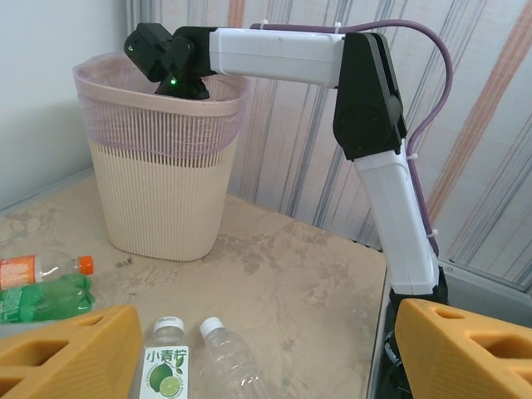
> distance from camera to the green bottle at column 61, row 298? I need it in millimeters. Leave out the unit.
425
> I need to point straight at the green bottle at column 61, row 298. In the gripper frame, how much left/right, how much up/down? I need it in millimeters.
268 to the left; 235 down
